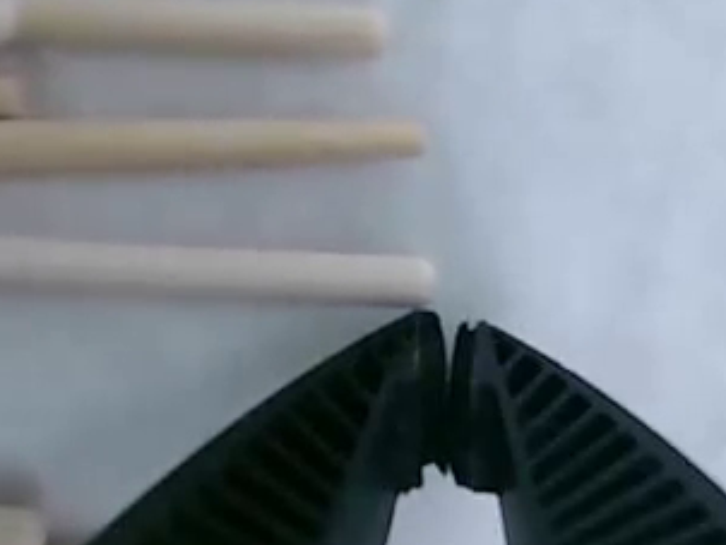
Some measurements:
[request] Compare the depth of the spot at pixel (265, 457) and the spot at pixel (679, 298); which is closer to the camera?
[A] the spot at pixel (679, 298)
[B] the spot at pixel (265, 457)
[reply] [B]
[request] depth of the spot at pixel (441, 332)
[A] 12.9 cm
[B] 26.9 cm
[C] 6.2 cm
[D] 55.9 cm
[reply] [A]
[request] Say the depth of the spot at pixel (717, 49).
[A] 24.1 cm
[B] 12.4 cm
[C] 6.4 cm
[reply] [B]
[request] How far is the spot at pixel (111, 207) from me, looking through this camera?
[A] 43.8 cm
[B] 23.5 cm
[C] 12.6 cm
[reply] [C]
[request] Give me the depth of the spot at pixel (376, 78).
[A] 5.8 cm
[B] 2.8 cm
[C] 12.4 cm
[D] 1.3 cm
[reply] [C]
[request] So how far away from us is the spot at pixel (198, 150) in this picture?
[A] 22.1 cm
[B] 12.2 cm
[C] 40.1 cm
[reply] [B]
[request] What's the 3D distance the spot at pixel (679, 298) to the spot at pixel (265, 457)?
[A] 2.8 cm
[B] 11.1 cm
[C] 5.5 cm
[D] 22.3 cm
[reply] [C]
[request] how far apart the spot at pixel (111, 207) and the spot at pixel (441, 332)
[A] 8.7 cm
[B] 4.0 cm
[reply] [B]
